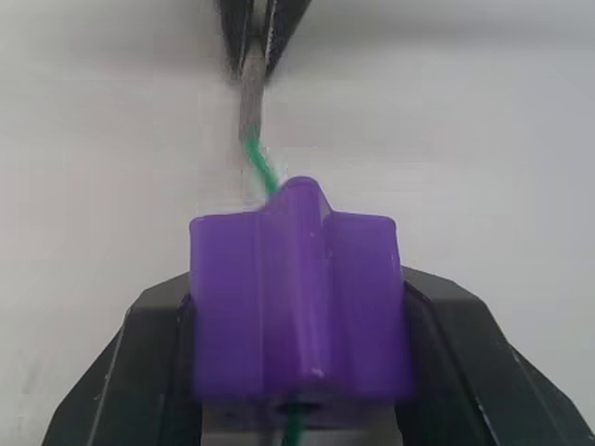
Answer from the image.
### How far does the purple block at <296, 286> lie from the point of view of this shot?
0.074 meters.

### gripper aperture needed for the purple block at <296, 286>?
0.029 meters.

